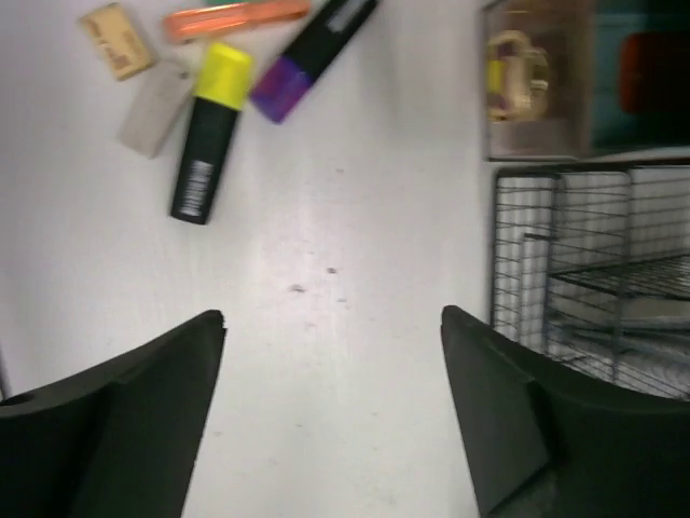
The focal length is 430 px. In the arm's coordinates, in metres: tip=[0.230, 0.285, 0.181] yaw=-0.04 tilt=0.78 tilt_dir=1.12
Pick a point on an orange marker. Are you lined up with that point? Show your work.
Orange marker: at (233, 16)
Spot straight below the gripper: (257, 256)
Error right in the picture ≈ -0.012 m
Error up in the picture ≈ 0.140 m
Picture right, in the arm's axes = (cos(yaw), sin(yaw)) = (cos(-0.04), sin(-0.04)) = (0.999, -0.040)
Picture up, in the arm's axes = (-sin(yaw), cos(yaw)) = (0.040, 0.999)
Move = error right × picture right + error up × picture up = -0.012 × (0.999, -0.040) + 0.140 × (0.040, 0.999) = (-0.006, 0.140) m
New position = tip + move = (0.230, 0.285) + (-0.006, 0.140) = (0.224, 0.425) m
Length of the move = √((-0.006)² + 0.140²) = 0.140 m
Lined up (within 0.02 m)? 0.140 ≥ 0.02, so no
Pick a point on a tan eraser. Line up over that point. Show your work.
Tan eraser: at (115, 40)
Spot straight below the gripper: (257, 256)
Error right in the picture ≈ -0.072 m
Error up in the picture ≈ 0.124 m
Picture right, in the arm's axes = (cos(yaw), sin(yaw)) = (cos(-0.04), sin(-0.04)) = (0.999, -0.040)
Picture up, in the arm's axes = (-sin(yaw), cos(yaw)) = (0.040, 0.999)
Move = error right × picture right + error up × picture up = -0.072 × (0.999, -0.040) + 0.124 × (0.040, 0.999) = (-0.067, 0.127) m
New position = tip + move = (0.230, 0.285) + (-0.067, 0.127) = (0.163, 0.412) m
Length of the move = √((-0.067)² + 0.127²) = 0.144 m
Lined up to begin with (within 0.02 m)? 0.144 ≥ 0.02, so no
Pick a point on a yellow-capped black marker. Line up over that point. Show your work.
Yellow-capped black marker: at (207, 147)
Spot straight below the gripper: (257, 256)
Error right in the picture ≈ -0.029 m
Error up in the picture ≈ 0.069 m
Picture right, in the arm's axes = (cos(yaw), sin(yaw)) = (cos(-0.04), sin(-0.04)) = (0.999, -0.040)
Picture up, in the arm's axes = (-sin(yaw), cos(yaw)) = (0.040, 0.999)
Move = error right × picture right + error up × picture up = -0.029 × (0.999, -0.040) + 0.069 × (0.040, 0.999) = (-0.026, 0.070) m
New position = tip + move = (0.230, 0.285) + (-0.026, 0.070) = (0.204, 0.355) m
Length of the move = √((-0.026)² + 0.070²) = 0.075 m
Lined up to begin with (within 0.02 m)? 0.075 ≥ 0.02, so no
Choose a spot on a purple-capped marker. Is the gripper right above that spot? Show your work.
Purple-capped marker: at (313, 55)
Spot straight below the gripper: (257, 256)
Error right in the picture ≈ 0.035 m
Error up in the picture ≈ 0.125 m
Picture right, in the arm's axes = (cos(yaw), sin(yaw)) = (cos(-0.04), sin(-0.04)) = (0.999, -0.040)
Picture up, in the arm's axes = (-sin(yaw), cos(yaw)) = (0.040, 0.999)
Move = error right × picture right + error up × picture up = 0.035 × (0.999, -0.040) + 0.125 × (0.040, 0.999) = (0.040, 0.123) m
New position = tip + move = (0.230, 0.285) + (0.040, 0.123) = (0.270, 0.408) m
Length of the move = √(0.040² + 0.123²) = 0.129 m
Lined up (within 0.02 m)? 0.129 ≥ 0.02, so no
